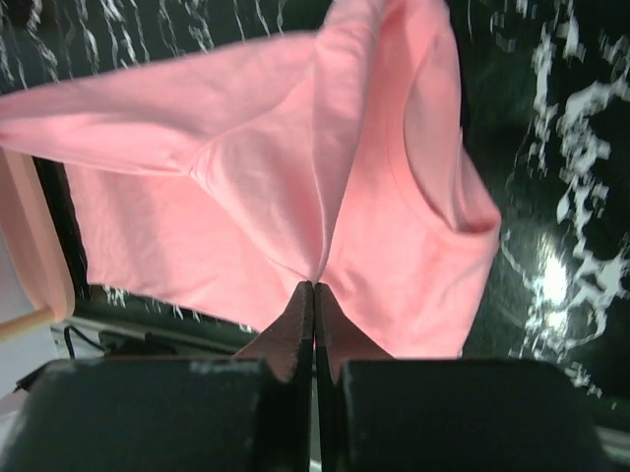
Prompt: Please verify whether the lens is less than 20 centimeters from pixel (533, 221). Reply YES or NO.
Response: NO.

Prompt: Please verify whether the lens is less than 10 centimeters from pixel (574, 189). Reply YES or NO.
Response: NO.

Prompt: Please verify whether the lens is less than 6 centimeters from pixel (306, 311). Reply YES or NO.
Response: NO.

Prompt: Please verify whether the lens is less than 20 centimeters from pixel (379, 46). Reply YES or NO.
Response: NO.

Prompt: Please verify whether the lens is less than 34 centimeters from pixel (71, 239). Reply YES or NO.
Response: NO.

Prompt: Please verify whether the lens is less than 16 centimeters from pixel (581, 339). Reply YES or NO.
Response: NO.

